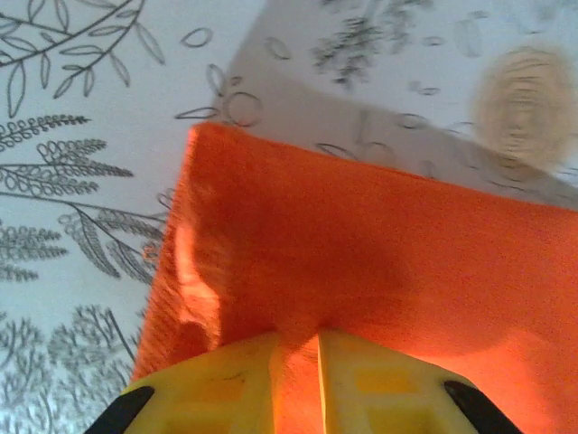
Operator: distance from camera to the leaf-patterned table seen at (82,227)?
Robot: Approximately 7.6 centimetres
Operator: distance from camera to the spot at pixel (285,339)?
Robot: Approximately 9.2 centimetres
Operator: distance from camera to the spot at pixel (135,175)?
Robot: Approximately 7.7 centimetres
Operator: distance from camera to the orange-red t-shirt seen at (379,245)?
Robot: Approximately 9.4 centimetres
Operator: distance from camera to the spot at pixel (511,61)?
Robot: Approximately 10.0 centimetres
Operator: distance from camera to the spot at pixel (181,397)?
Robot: Approximately 6.2 centimetres
